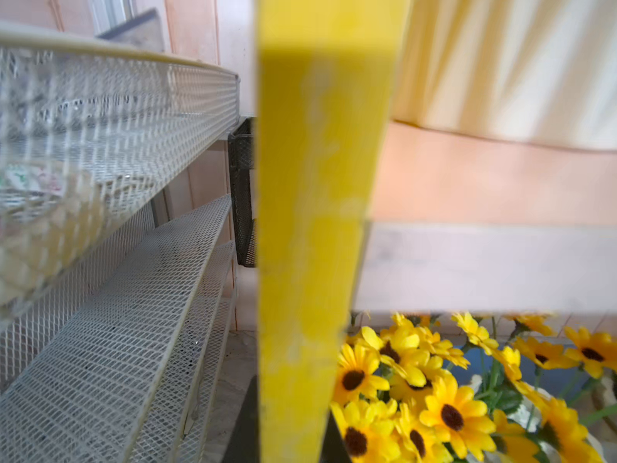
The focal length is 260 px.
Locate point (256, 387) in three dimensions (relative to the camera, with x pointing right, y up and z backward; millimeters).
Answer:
(-15, -42, -73)

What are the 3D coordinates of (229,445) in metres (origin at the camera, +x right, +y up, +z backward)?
(-0.019, -0.048, -0.059)

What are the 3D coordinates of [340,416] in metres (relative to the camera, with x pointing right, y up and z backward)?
(0.008, -0.047, -0.071)

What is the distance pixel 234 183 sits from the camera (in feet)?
0.735

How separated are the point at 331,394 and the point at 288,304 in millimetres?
24

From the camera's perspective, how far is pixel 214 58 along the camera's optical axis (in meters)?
0.301

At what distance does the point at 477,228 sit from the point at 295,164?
3.2cm

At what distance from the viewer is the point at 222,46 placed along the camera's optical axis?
0.300m

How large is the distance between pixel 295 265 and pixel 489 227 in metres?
0.033

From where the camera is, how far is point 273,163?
0.119 feet

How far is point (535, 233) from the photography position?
0.047 m

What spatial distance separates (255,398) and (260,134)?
0.224ft

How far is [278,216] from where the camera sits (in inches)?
1.54

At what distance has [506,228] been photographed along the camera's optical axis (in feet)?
0.152

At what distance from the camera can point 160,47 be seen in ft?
0.935

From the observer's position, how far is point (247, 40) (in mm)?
304
